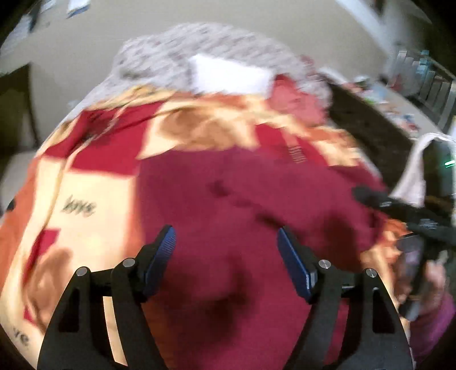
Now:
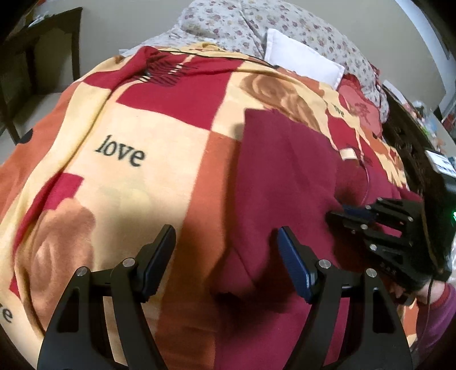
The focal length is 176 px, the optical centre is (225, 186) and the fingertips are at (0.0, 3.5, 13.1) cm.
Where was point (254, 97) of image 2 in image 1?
[170, 137]
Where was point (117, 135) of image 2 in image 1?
[74, 196]
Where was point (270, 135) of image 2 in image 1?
[168, 172]
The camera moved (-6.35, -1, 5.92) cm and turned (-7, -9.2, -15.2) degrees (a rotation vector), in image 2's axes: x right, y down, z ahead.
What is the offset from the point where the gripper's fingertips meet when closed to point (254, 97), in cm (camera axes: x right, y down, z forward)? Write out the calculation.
Same point in image 1: (170, 137)
Lens distortion: too large to triangulate
Estimated depth: about 24.7 cm
Right of the camera: about 4.4 cm
Down from the camera: about -13.9 cm
From the fingertips = (right, down, depth) - fingertips = (4.4, -13.9, 24.7) - (0.0, 3.5, 13.1) = (4.4, -17.4, 11.6) cm
Would the fingertips close on that exact spot? no
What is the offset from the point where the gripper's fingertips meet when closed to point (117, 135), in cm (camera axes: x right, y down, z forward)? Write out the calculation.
Same point in image 1: (74, 196)
Lens distortion: too large to triangulate
Estimated depth: about 14.7 cm
Right of the camera: about -10.9 cm
Down from the camera: about -5.1 cm
From the fingertips = (right, down, depth) - fingertips = (-10.9, -5.1, 14.7) - (0.0, 3.5, 13.1) = (-10.9, -8.6, 1.6) cm
Would the fingertips close on that exact spot? no
